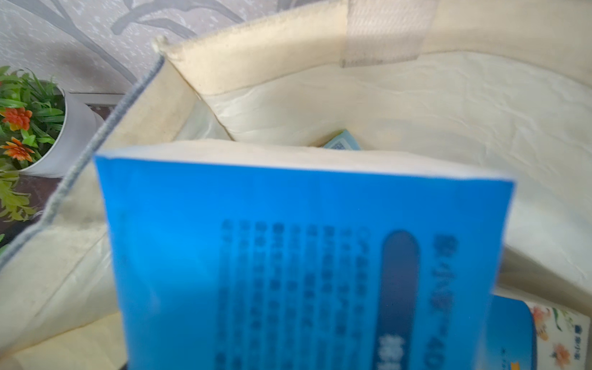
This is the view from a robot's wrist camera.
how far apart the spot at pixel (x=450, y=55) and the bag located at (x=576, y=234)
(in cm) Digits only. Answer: 13.5
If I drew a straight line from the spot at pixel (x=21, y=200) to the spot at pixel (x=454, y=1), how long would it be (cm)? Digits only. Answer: 47.7
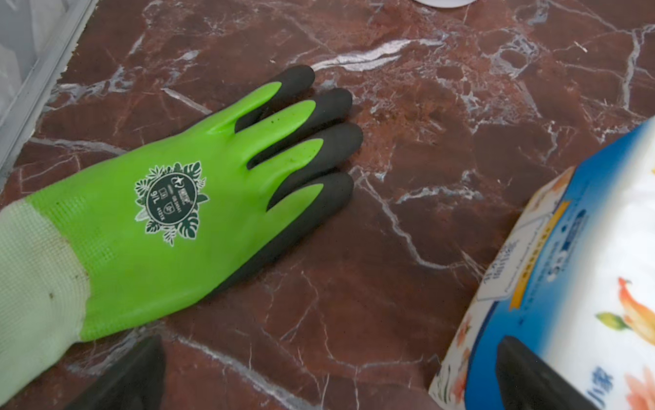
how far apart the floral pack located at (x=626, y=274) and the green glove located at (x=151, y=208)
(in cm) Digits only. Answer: 20.9
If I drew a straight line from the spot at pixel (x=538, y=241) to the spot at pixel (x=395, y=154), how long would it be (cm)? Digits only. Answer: 9.8
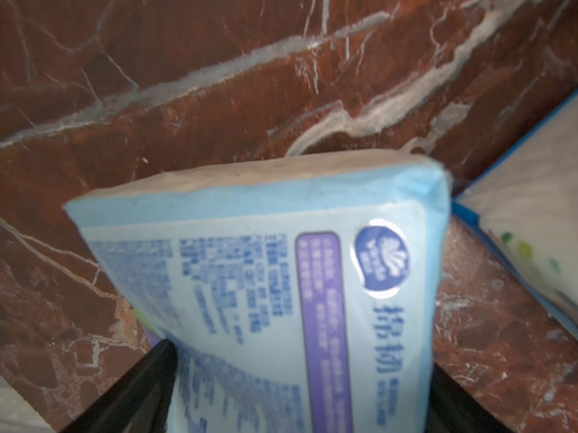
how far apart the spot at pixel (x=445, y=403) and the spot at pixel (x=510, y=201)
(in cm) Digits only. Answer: 5.7
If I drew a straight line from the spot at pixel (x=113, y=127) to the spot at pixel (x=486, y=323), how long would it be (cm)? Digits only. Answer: 19.7
